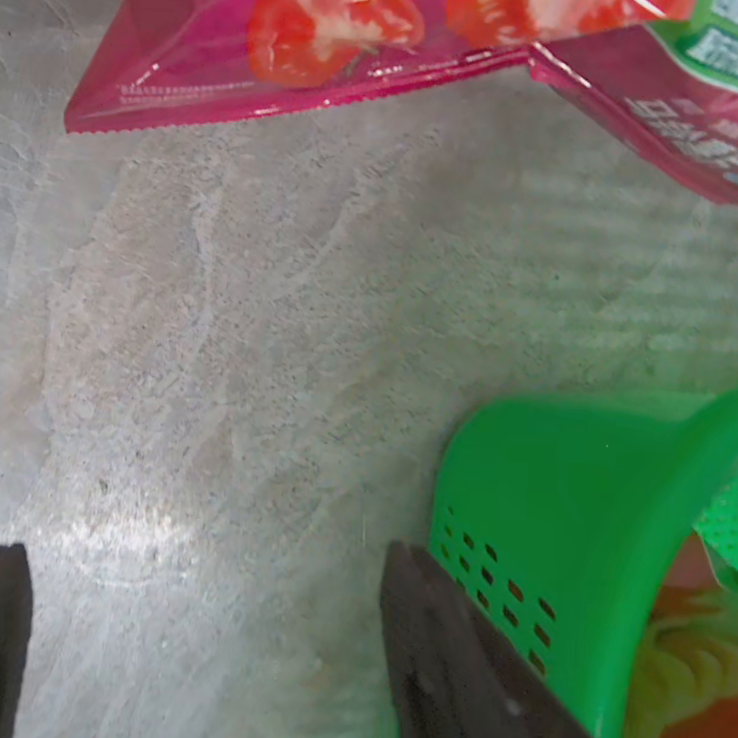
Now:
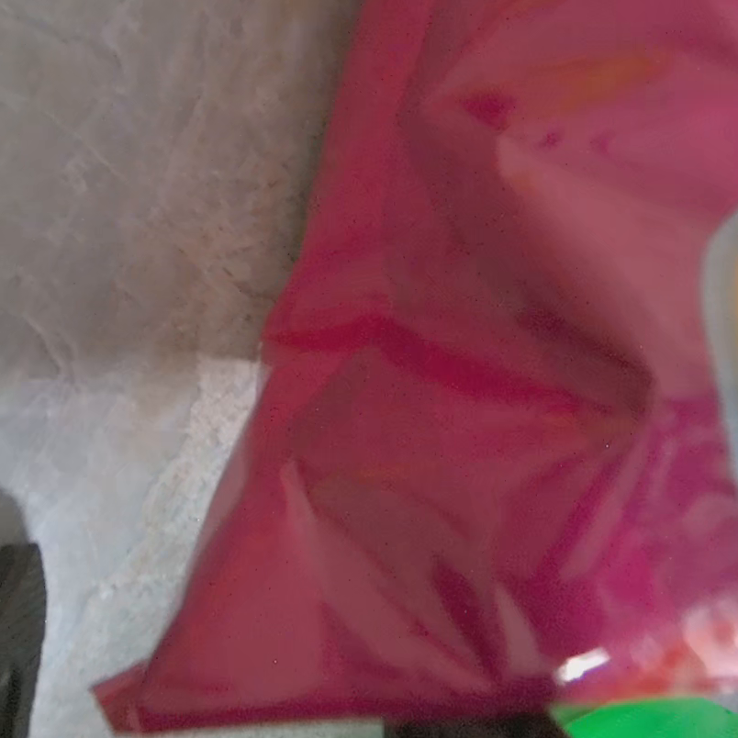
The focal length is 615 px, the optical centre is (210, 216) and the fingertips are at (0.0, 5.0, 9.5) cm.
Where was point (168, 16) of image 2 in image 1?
out of view
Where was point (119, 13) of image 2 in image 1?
out of view
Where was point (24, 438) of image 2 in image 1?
[52, 61]
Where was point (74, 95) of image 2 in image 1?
out of view
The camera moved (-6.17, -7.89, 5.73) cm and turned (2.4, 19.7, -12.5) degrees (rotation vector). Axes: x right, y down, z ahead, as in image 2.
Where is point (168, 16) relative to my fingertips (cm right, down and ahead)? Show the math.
Match in image 1: out of view, so can't triangulate
Depth: about 9.3 cm
Right of the camera: about -0.6 cm
Down from the camera: about -2.8 cm
Offset = (right, down, depth) - fingertips = (-0.6, -2.8, 9.3) - (0.0, 5.0, 9.5) = (-0.6, -7.8, -0.2) cm
Between the fingers? no
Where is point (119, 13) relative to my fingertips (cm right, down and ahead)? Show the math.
Match in image 1: out of view, so can't triangulate
Depth: about 8.9 cm
Right of the camera: about -1.3 cm
Down from the camera: about -2.7 cm
Offset = (right, down, depth) - fingertips = (-1.3, -2.7, 8.9) - (0.0, 5.0, 9.5) = (-1.3, -7.7, -0.6) cm
Between the fingers? no
